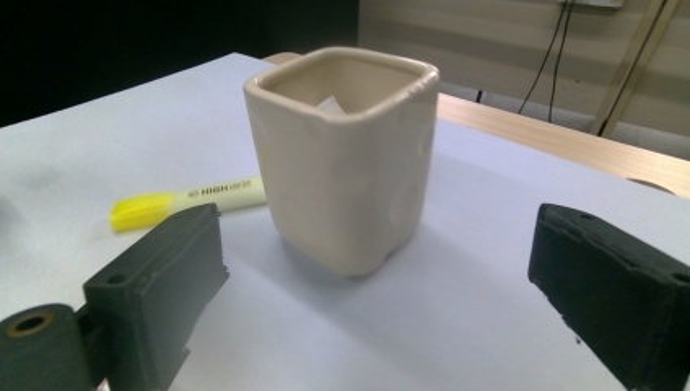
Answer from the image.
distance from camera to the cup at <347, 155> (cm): 15
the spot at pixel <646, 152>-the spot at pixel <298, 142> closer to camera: spot at pixel <298, 142>
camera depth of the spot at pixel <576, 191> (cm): 27
